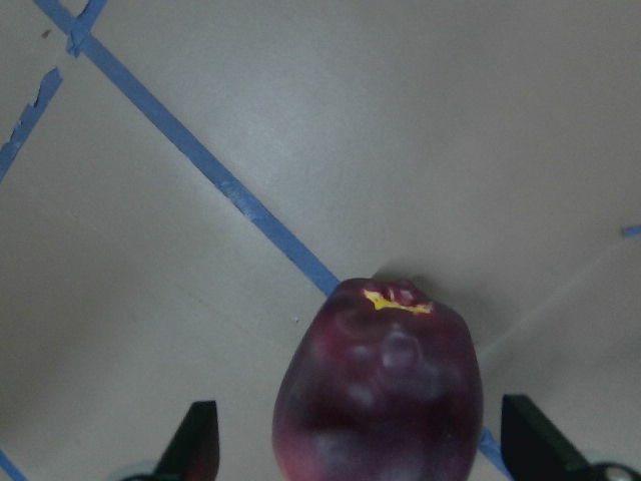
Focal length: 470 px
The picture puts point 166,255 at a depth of 23.2 centimetres.
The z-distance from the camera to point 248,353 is 22.9 centimetres.
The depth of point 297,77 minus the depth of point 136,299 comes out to -4.2 centimetres.
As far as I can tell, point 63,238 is 24.8 centimetres from the camera.
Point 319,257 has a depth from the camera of 21.1 centimetres.
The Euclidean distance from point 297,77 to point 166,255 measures 10.7 centimetres.
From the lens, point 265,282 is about 22.0 centimetres away.
